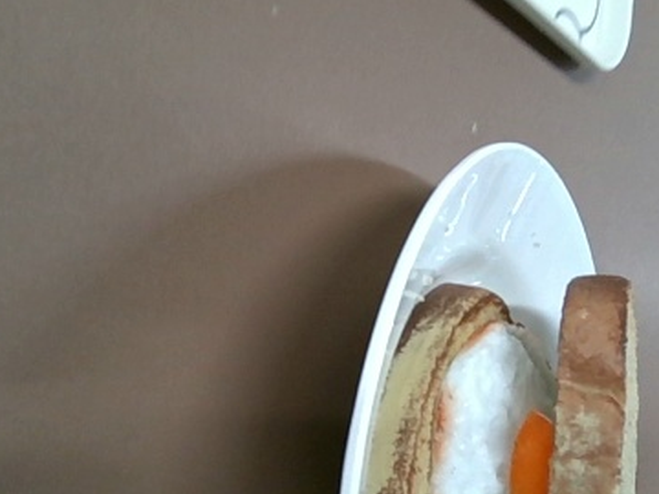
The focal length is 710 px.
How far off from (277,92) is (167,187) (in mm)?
46

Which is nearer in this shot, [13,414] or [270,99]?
[13,414]

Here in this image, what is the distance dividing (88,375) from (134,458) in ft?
0.079

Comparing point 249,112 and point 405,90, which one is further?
point 405,90

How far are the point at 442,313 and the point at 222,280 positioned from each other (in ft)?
0.205

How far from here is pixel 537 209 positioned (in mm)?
244

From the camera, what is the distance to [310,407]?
0.213 metres

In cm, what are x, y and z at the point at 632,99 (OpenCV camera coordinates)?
(17.4, -8.5, 39.9)

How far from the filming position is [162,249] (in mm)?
177

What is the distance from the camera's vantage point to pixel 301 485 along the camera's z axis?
0.690ft

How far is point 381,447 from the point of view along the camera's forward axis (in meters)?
0.182

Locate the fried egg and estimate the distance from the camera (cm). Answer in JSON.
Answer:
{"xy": [487, 463], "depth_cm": 19.7}

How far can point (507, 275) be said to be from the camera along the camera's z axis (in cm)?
24.8

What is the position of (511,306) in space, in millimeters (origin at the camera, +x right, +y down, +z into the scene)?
(65, 21, 249)

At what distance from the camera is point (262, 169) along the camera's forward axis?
20.0cm

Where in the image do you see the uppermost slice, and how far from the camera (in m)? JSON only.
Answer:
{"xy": [594, 463], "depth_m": 0.177}

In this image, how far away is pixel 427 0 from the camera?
0.255 metres

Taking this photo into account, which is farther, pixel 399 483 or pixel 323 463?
pixel 323 463

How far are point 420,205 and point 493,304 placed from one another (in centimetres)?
5.4
